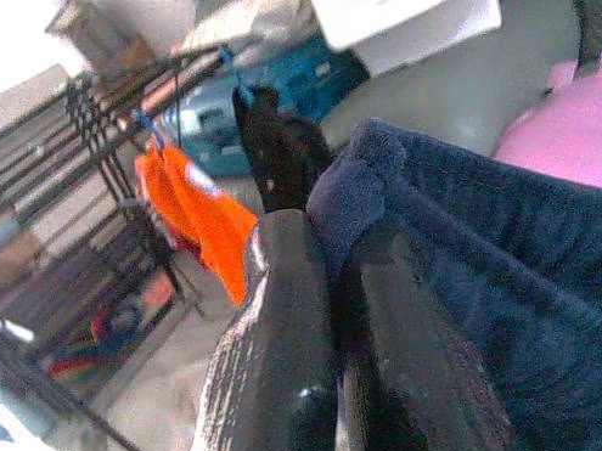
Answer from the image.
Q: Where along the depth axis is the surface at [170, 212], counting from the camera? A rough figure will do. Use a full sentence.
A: The z-distance from the camera to the surface at [170, 212] is 32 in.
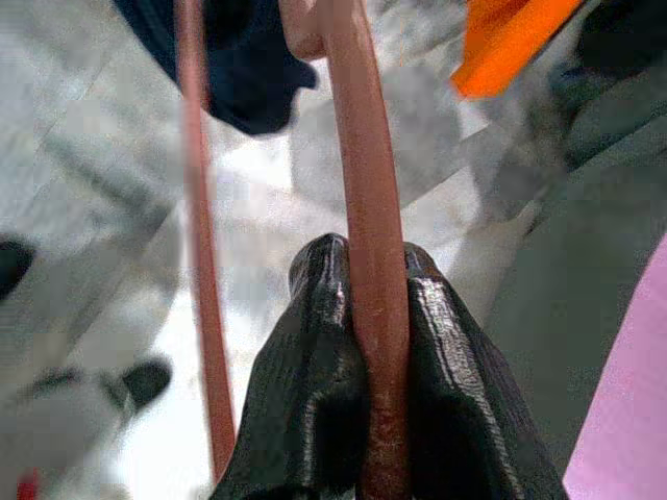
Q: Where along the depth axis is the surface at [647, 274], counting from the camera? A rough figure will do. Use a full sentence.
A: The z-distance from the camera to the surface at [647, 274] is 21 in.
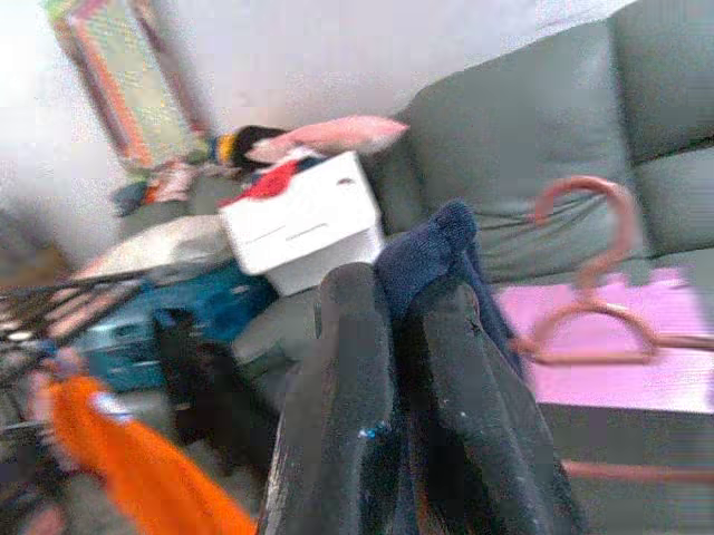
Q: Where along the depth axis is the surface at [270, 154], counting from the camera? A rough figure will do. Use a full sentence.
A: The z-distance from the camera to the surface at [270, 154] is 53 in.
